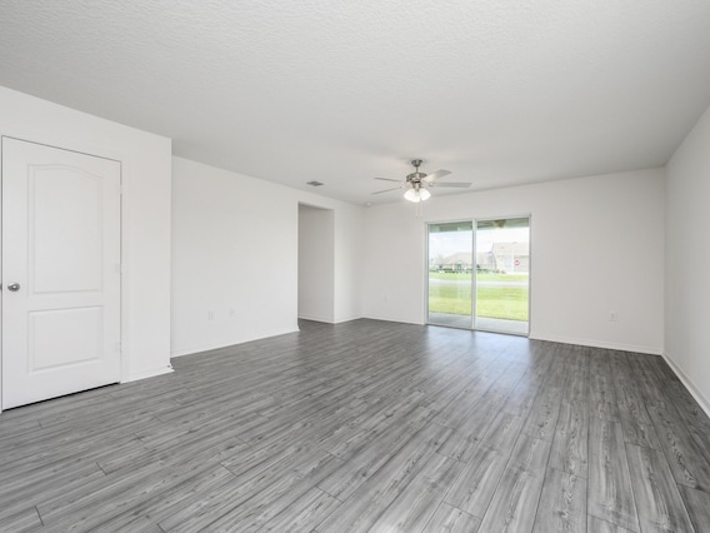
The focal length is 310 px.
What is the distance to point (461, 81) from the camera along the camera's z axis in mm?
2479

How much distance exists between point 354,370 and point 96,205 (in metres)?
3.26

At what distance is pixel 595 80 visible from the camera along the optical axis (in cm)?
250

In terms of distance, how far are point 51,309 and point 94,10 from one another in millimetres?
2491

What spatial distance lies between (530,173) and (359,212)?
3635mm

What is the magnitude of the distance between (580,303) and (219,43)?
5.95 metres

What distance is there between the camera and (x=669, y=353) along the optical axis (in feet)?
14.4

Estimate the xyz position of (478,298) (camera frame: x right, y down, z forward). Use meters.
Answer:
(2.37, 0.62, 6.28)

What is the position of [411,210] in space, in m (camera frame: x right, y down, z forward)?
(1.20, -1.20, 6.90)

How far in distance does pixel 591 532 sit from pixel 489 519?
45cm

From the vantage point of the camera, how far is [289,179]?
529 centimetres

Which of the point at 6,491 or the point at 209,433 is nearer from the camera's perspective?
the point at 6,491

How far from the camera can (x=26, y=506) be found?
5.04ft

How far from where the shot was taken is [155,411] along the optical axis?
2606mm

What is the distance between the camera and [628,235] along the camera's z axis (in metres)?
4.97

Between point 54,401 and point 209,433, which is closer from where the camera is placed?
point 209,433

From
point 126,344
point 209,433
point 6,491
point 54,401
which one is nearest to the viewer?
point 6,491

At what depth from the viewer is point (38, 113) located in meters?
2.64

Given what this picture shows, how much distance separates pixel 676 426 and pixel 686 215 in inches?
90.0

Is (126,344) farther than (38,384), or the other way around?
(126,344)

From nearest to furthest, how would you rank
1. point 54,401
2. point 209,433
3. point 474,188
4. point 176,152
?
point 209,433, point 54,401, point 176,152, point 474,188

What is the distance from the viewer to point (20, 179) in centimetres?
255

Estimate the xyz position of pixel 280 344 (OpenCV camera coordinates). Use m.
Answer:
(-1.20, 1.24, 4.92)
